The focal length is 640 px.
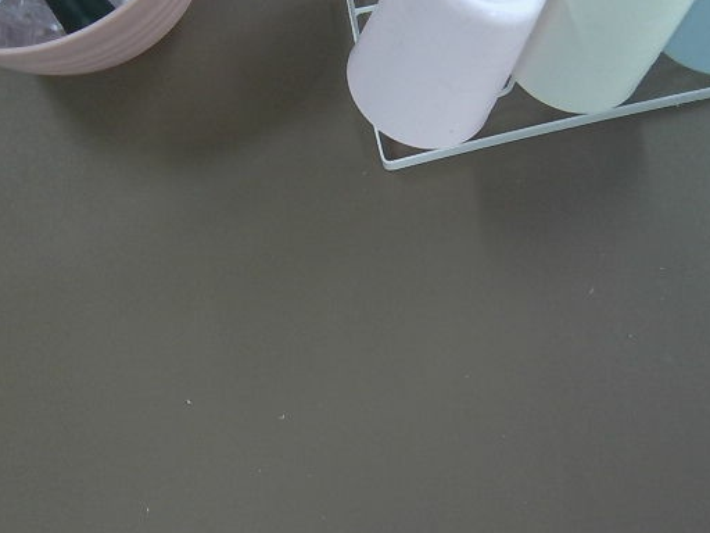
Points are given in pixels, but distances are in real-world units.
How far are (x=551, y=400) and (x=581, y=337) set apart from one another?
0.041 meters

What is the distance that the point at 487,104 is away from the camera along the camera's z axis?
0.969 ft

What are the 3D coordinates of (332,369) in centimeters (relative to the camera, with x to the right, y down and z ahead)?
(-1.4, 6.2, 38.7)

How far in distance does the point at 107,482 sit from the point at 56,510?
0.115ft

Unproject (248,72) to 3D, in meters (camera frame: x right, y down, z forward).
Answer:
(-0.069, -0.126, 0.421)

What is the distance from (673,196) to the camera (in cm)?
38.2

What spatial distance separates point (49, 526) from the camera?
390mm

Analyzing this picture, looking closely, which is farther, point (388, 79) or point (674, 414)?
point (674, 414)

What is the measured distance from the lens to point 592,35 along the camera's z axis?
267mm

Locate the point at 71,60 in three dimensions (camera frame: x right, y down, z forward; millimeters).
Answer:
(-154, -112, 354)

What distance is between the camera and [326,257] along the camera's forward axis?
39.8cm

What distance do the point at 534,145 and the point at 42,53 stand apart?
0.925 ft

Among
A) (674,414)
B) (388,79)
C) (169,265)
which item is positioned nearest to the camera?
(388,79)

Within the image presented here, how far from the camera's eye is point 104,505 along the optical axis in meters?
0.389

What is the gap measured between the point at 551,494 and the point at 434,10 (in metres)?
0.269

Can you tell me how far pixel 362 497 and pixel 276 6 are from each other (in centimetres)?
31.5

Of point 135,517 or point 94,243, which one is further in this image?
point 94,243

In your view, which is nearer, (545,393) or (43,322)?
(545,393)

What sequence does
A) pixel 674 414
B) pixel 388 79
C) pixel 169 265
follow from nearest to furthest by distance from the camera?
pixel 388 79, pixel 674 414, pixel 169 265

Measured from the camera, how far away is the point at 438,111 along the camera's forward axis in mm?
287

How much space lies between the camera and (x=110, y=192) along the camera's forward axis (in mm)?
418

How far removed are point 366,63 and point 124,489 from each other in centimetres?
28.3

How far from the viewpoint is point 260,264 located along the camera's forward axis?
1.316 ft
